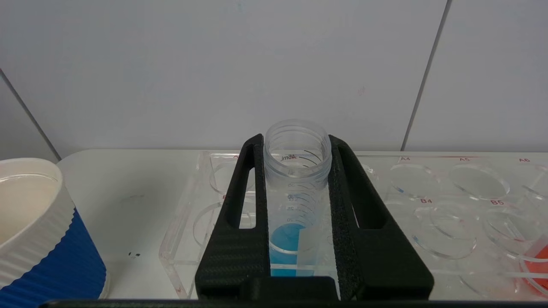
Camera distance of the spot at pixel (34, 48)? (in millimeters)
260
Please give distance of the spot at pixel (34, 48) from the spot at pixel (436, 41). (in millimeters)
369
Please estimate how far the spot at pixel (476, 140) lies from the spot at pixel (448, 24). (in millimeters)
142
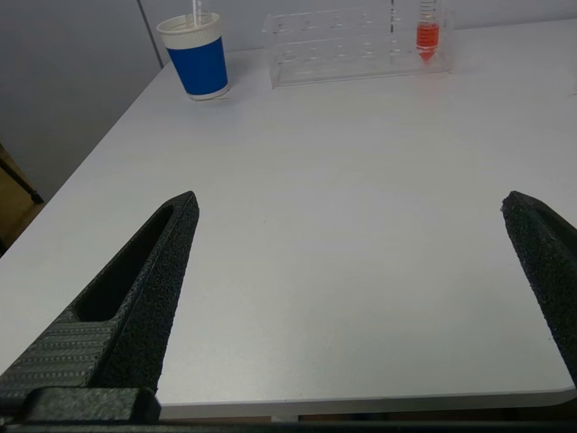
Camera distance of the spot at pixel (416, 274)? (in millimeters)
259
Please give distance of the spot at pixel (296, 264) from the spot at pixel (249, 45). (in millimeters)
523
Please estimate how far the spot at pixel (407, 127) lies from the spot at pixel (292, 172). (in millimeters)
138
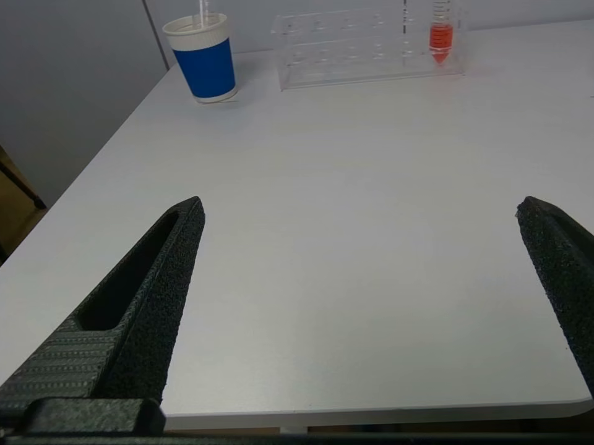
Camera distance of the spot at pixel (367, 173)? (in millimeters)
364
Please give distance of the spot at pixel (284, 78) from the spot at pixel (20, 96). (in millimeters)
579
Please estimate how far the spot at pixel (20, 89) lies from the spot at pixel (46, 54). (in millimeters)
106
